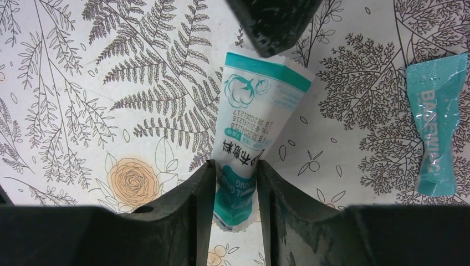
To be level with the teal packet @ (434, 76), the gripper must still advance 17 mm.
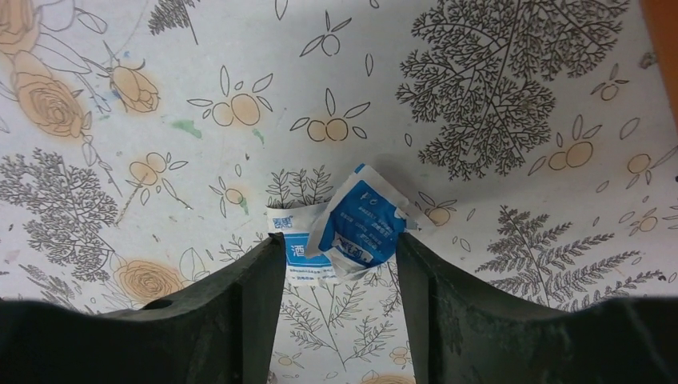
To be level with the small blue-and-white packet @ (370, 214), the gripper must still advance 9 mm.
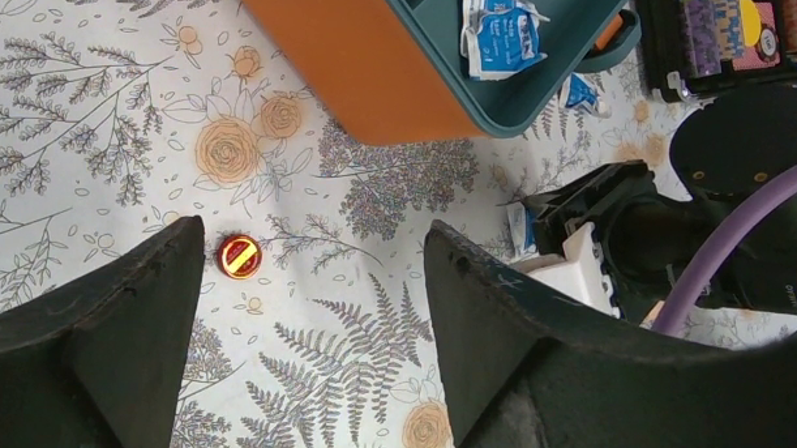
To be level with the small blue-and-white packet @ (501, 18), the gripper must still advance 157 mm.
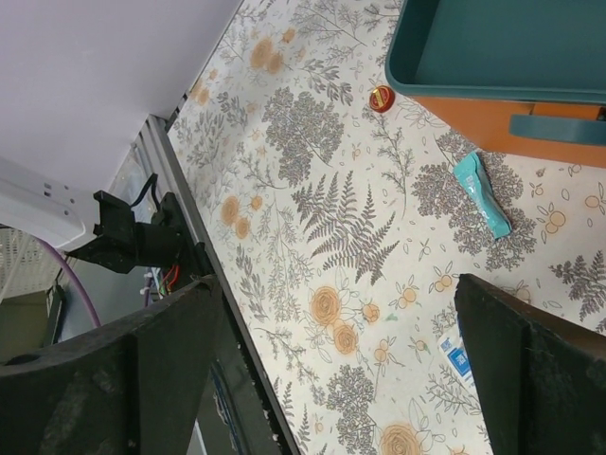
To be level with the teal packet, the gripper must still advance 171 mm.
